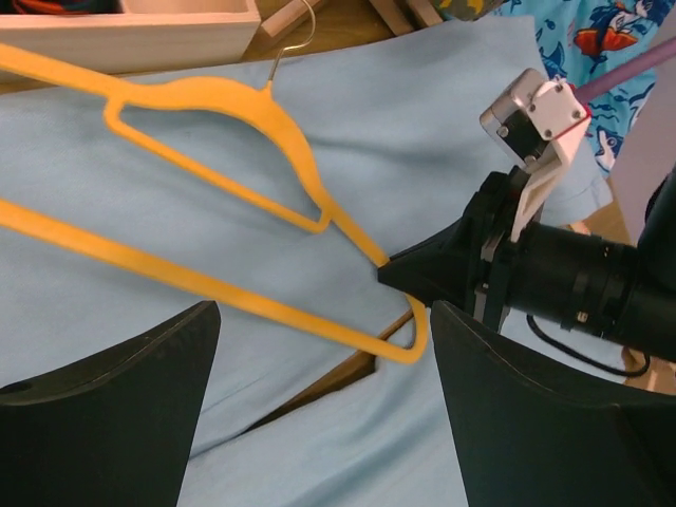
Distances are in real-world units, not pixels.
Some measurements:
Based on this photo, what's the distance between the point at <310, 370> and the point at <165, 195>? Tell me briefly. Answer: Straight line: 157 mm.
Now find how far the point at <265, 147> is from the point at <23, 114>. Tell me briefly. Answer: Just about 148 mm.
If you measured straight from the point at <590, 385> to the point at <357, 102> with a ruler, what would you get? Tell me briefly. Answer: Somewhere around 315 mm.
Report the depth value at the point at <23, 114>. Answer in a sentence. Answer: The point at <23, 114> sits about 236 mm away.
What is the distance between the camera and the point at <310, 370>? Tell me briefly. Answer: About 301 mm.
From where the camera is, is the point at <395, 475> the more distant one compared to the point at <165, 195>? Answer: Yes.
